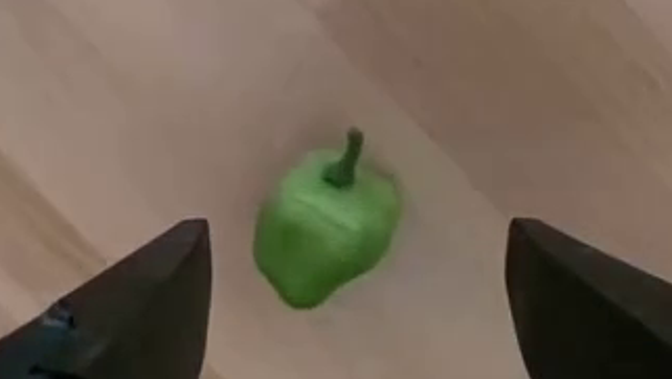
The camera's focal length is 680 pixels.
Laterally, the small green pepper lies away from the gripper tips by 0.6 centimeters to the left.
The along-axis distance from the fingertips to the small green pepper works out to 3.2 centimeters.
